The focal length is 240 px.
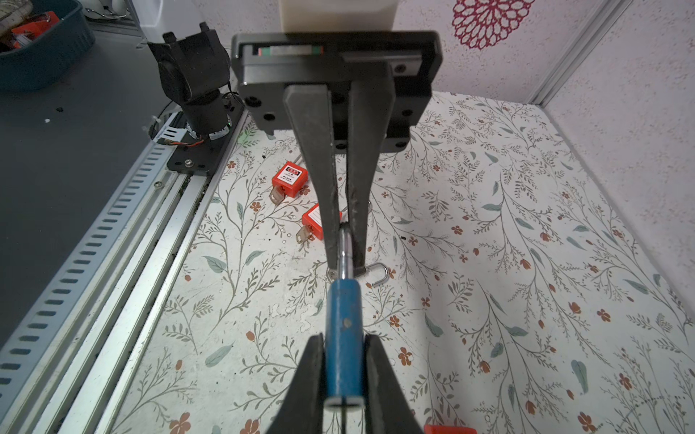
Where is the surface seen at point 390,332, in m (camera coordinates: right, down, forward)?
(0.053, 0.136, 0.288)

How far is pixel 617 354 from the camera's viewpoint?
1.003ft

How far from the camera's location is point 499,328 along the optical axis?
1.006ft

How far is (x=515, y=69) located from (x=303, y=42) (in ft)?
2.48

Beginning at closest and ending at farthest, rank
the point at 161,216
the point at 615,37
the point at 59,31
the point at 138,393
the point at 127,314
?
the point at 138,393, the point at 127,314, the point at 161,216, the point at 59,31, the point at 615,37

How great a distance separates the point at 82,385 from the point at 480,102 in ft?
2.66

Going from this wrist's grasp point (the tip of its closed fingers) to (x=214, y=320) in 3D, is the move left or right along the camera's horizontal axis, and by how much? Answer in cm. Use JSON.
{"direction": "left", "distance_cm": 14.6}

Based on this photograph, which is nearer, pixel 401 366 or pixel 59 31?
pixel 401 366

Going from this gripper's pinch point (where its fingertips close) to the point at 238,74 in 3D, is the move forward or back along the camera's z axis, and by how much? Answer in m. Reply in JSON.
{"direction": "forward", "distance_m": 0.022}

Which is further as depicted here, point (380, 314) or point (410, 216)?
point (410, 216)

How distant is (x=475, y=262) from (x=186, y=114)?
48.5 cm

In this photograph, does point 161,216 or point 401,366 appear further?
point 161,216

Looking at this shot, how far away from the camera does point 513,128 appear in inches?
22.19

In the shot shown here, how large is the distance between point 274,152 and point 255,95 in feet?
1.08

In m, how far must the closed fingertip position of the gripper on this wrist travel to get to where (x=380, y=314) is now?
0.22

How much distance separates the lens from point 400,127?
15.7cm

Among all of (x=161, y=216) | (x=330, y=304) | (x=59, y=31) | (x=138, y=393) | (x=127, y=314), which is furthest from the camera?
(x=59, y=31)

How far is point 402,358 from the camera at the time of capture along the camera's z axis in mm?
274

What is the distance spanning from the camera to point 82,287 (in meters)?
0.27

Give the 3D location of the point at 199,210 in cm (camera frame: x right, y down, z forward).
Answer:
(-20.9, 0.2, 34.9)

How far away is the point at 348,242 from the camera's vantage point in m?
0.11

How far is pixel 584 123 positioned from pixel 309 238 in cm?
69.2

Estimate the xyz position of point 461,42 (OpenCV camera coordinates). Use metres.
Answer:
(0.287, -0.385, 0.600)

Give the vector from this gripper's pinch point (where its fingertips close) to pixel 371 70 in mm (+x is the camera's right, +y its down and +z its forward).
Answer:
(13, -109, 15)

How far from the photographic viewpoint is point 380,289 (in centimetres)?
31.7

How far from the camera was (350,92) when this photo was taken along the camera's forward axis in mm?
109

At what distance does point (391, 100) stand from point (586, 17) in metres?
0.77
